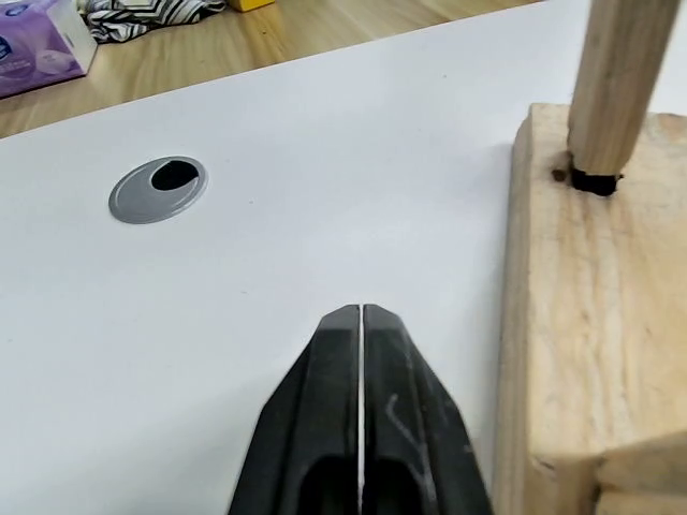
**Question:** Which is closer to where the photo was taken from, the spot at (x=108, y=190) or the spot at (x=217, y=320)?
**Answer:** The spot at (x=217, y=320)

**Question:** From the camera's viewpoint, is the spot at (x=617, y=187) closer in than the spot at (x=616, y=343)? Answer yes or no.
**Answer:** No

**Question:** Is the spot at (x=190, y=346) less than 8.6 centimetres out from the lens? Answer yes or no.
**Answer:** No

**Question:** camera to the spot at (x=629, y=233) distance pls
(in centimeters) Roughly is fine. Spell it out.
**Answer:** Twelve centimetres

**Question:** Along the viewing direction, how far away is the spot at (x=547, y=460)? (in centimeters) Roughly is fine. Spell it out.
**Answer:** Nine centimetres

